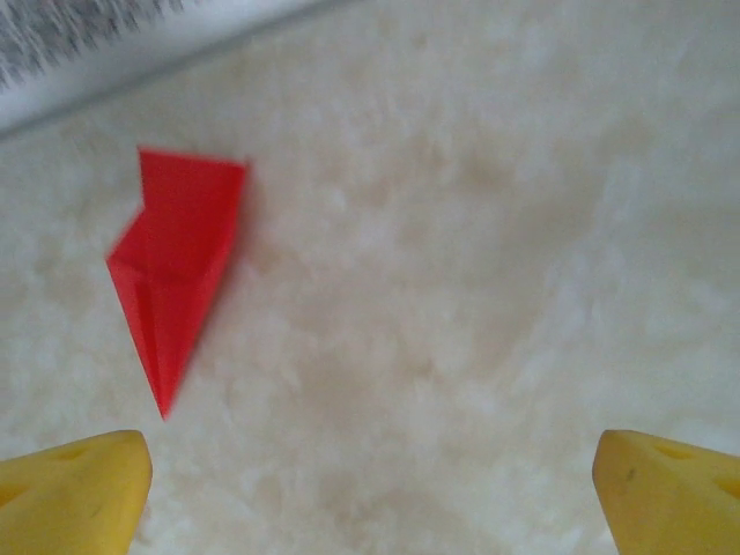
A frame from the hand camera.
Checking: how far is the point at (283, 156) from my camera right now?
Maybe 0.369 metres.
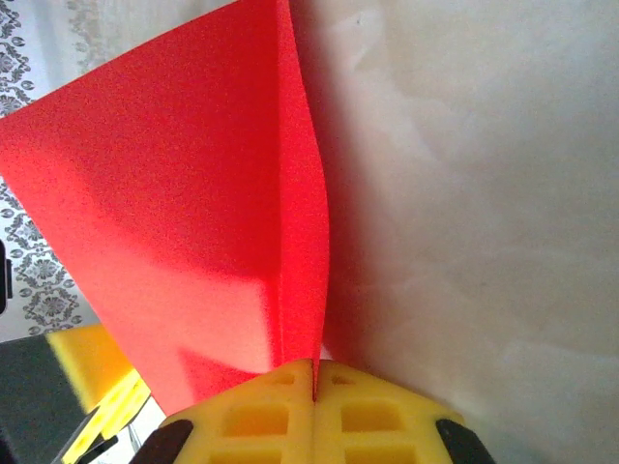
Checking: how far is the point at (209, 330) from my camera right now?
Maybe 0.116 metres.
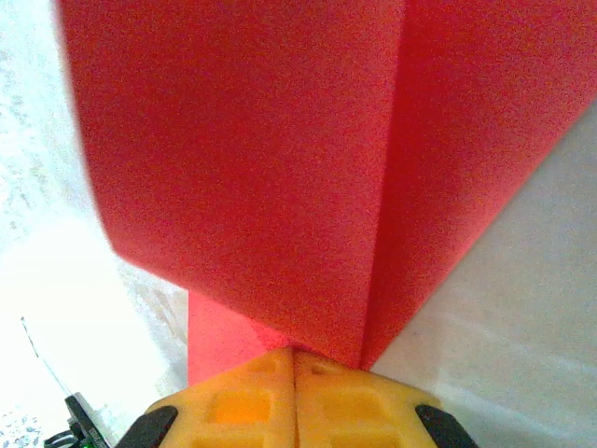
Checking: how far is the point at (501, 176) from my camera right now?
Maybe 0.043 metres.
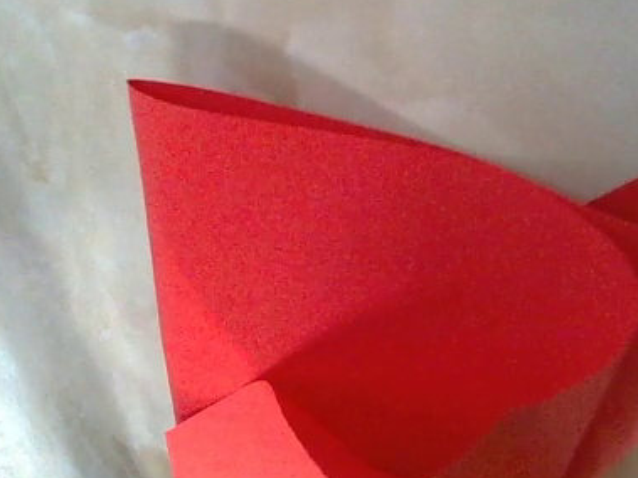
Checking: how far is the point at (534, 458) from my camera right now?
Maybe 0.067 metres.
